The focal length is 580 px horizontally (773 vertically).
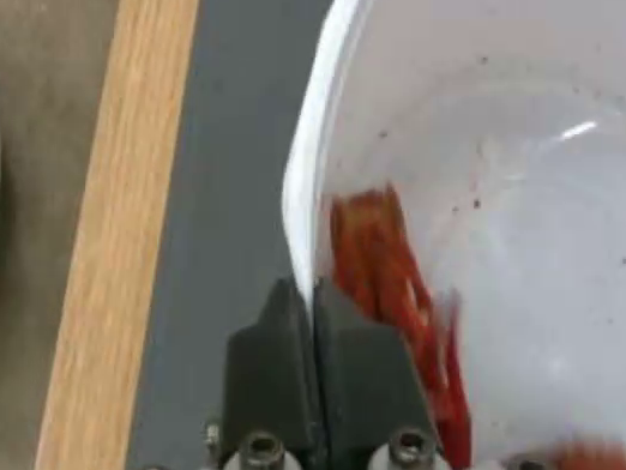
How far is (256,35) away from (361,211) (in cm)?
8.5

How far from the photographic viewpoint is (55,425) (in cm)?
19.9

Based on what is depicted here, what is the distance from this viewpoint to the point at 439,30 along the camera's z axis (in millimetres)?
197

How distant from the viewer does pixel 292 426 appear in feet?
0.324

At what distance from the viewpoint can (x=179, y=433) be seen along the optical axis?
0.664 feet

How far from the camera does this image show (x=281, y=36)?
0.783ft

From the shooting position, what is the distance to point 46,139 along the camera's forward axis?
1.006m

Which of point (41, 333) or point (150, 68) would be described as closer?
point (150, 68)

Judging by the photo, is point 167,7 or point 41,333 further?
point 41,333

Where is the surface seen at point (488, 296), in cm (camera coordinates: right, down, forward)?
(6.3, 1.7, 21.9)

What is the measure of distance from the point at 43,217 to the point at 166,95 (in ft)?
2.820

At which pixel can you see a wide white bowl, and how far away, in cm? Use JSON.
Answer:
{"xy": [595, 128], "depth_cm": 22.4}

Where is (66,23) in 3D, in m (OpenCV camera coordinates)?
(-0.456, -0.293, 1.046)

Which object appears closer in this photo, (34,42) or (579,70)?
(579,70)

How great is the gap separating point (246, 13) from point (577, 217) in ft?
0.460

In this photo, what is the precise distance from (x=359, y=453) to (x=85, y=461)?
5.47 inches

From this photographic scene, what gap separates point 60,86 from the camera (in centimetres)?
102.5

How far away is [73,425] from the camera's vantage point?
0.199 meters
